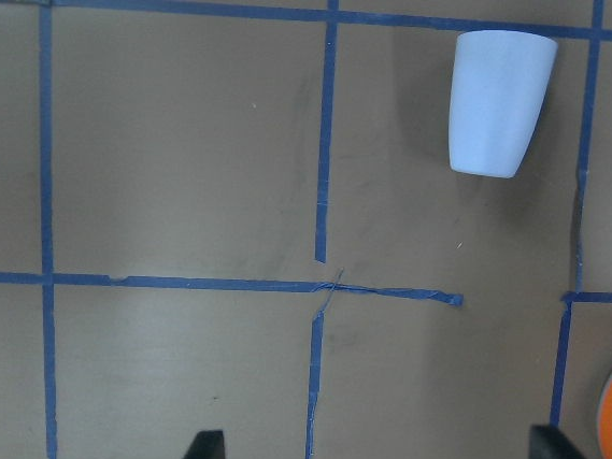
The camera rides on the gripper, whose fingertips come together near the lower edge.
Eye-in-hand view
### Looking down the gripper's axis, how far ahead of the tips is the cup at (502, 67)? I need it in millimetres.
235 millimeters.

### Which side of the fingers is the cup at (502, 67) on, and how far over? I need it in millimetres.
Right 111 millimeters.

### If I want the jaws centered on the cup at (502, 67) vertically in the wrist view, how far up or down do I go? I need it in millimetres.
Up 179 millimeters.

